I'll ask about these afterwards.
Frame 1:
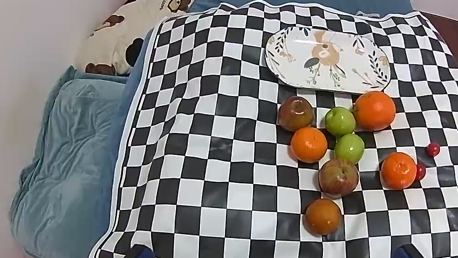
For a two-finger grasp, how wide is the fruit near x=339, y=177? It's about 0.065 m across.
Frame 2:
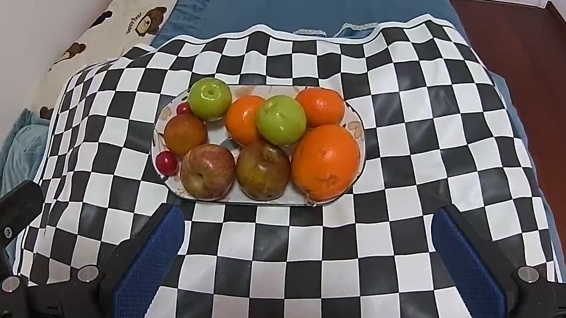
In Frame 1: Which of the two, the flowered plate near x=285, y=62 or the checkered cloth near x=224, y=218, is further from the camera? I'd go with the flowered plate.
